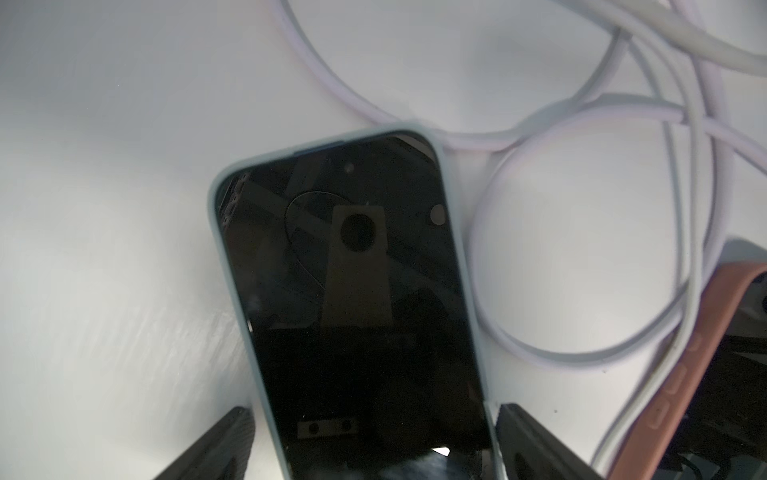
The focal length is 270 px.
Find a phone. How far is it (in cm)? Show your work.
Position in the image: (360, 354)
Edges: (245, 341), (470, 295)
Size in pixels = sqrt((470 - 245)^2 + (341 - 295)^2) = 230 px
Physical size ≈ 7.7 cm
Distance from the camera = focal length * physical size / size in pixels = 270 * 7.7 / 230 = 9.0 cm
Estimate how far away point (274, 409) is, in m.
0.088
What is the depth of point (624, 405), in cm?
10.4
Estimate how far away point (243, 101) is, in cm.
8.5
